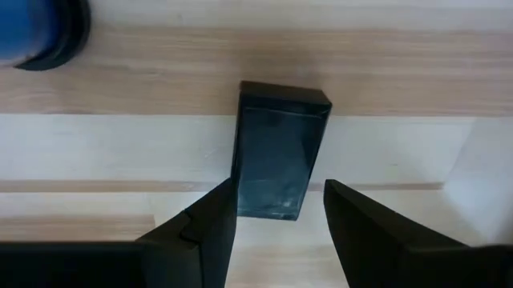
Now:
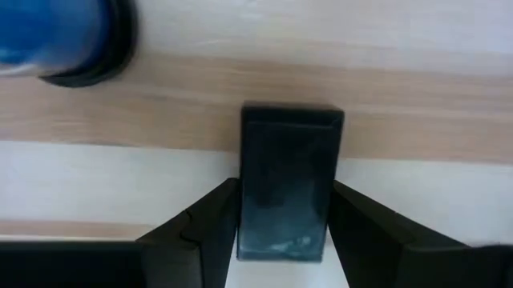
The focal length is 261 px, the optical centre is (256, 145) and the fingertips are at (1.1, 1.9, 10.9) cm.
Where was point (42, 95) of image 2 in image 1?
[17, 78]
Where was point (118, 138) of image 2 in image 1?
[96, 110]
